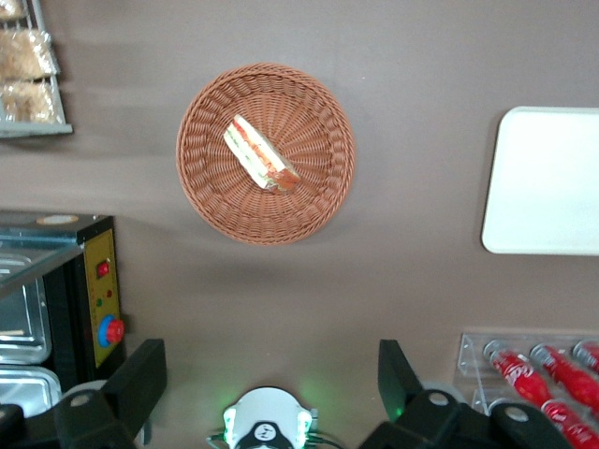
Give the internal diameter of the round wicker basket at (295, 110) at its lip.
27 centimetres
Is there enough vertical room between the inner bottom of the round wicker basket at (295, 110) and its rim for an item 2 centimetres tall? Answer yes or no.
Yes
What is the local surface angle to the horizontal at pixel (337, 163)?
56°
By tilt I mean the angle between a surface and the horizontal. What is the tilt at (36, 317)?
12°
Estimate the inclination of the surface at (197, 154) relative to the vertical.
36°
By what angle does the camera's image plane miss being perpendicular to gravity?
14°
